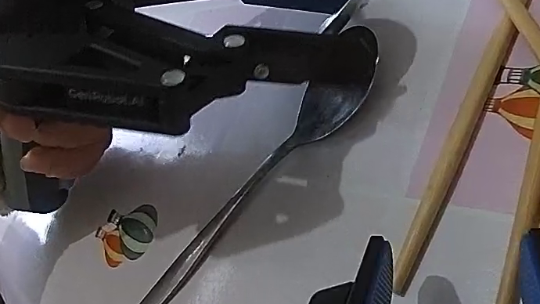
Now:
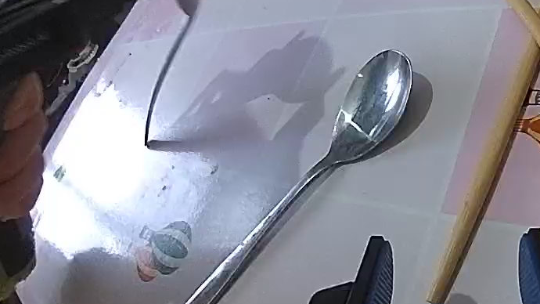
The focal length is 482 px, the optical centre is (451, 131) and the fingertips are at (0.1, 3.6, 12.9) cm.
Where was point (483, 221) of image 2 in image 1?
[448, 205]
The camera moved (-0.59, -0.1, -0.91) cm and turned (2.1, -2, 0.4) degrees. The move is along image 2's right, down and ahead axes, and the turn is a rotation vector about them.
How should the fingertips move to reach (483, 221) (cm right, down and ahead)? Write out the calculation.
Same point in image 1: (448, 205)
Lens distortion: small
Without the rotation = (448, 205) rotated by (-2.1, 2, -0.4) degrees = (465, 223)
Parallax in x = 465 - 483 = -18 px
Pixels from centre = 465 - 451 = 14 px
Depth = (focal length * move right - pixels from centre * move ahead) / parallax = (482 * (-0.59) - 14 * (-0.91)) / (-18) = (-284.38 - (-12.74)) / (-18) = -271.64 / (-18) = 15.1 cm
Right of the camera = (x - centre x) * depth / focal length = (483 - 451) * 15.1 / 482 = 1.0 cm
Down from the camera = (y - centre y) * depth / focal length = (221 - 131) * 15.1 / 482 = 2.8 cm
From the fingertips = (right, down, depth) - fingertips = (1.0, 2.8, 15.1) - (0.1, 3.6, 12.9) = (0.9, -0.8, 2.2) cm
Is that point where the fingertips would close? no
